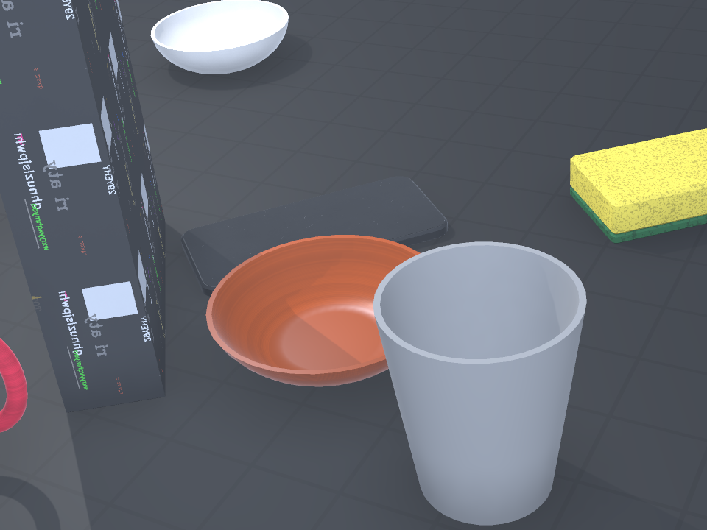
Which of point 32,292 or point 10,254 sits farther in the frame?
point 10,254

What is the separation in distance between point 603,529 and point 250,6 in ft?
2.141

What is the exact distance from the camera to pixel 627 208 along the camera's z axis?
0.679 metres

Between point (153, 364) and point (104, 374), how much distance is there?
0.026 metres

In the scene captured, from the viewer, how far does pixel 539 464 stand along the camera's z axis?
494 millimetres

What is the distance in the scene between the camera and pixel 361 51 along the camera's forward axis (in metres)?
0.981

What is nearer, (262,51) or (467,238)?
(467,238)

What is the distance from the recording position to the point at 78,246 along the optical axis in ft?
1.809

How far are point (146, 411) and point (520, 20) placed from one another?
565 mm

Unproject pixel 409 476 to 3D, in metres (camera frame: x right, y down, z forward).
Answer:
(0.026, 0.101, 0.540)

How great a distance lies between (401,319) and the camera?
510 millimetres

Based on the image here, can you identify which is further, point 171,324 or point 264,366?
point 171,324

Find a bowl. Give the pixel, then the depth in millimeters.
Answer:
[221, 33], 1020 millimeters

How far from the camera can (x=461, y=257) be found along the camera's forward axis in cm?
51.7

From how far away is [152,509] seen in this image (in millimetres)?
538

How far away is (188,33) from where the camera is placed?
3.319 ft

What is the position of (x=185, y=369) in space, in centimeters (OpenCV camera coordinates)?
(-9.3, 5.8, 62.7)

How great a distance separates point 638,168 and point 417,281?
0.255 metres
